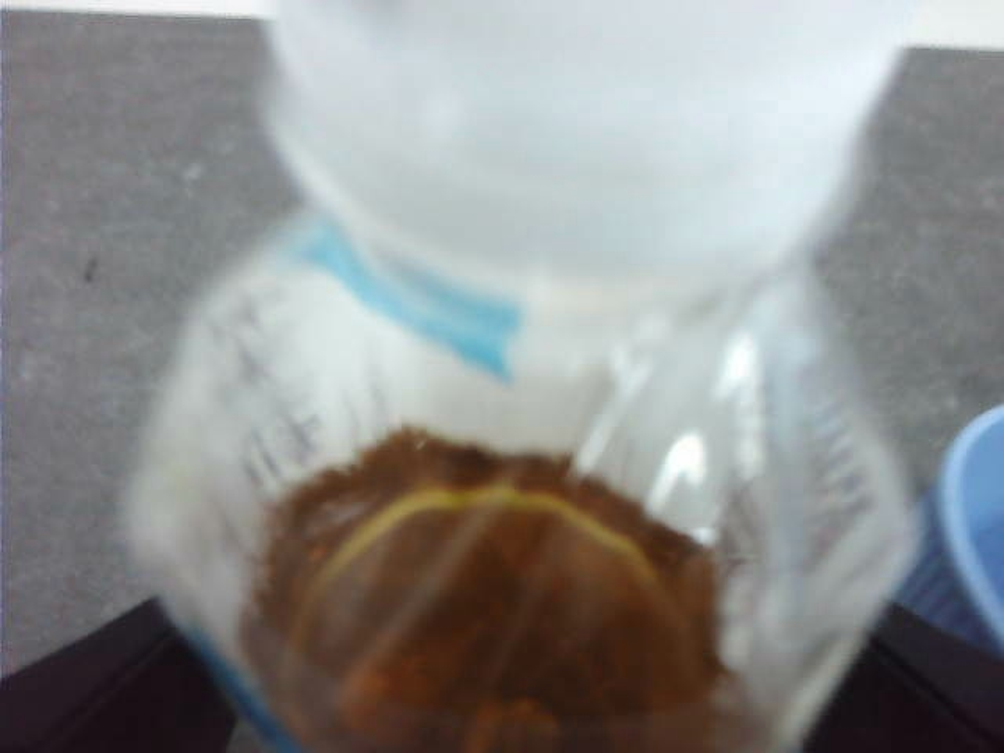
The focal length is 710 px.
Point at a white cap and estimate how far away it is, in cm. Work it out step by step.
Pixel: (656, 140)
Edges: (280, 139), (857, 139)
Size in the image = 857 − 280 = 577 px
True size ≈ 36.6 cm
Depth = focal length × true size ÷ size in the image = 710 × 36.6 ÷ 577 = 45.0 cm
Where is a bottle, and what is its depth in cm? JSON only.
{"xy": [461, 563], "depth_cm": 16.1}
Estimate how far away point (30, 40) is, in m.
0.479
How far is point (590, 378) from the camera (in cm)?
32.8
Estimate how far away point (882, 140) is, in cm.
47.2
